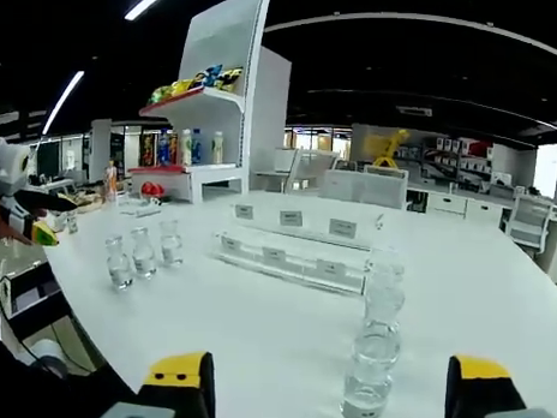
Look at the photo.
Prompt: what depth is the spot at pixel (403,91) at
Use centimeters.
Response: 434.6 centimeters

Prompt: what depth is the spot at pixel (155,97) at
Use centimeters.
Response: 137.6 centimeters

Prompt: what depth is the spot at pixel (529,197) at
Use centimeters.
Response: 153.2 centimeters

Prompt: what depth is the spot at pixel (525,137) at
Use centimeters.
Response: 359.8 centimeters

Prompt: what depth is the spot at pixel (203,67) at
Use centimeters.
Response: 145.1 centimeters

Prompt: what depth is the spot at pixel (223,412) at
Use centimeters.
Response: 18.2 centimeters

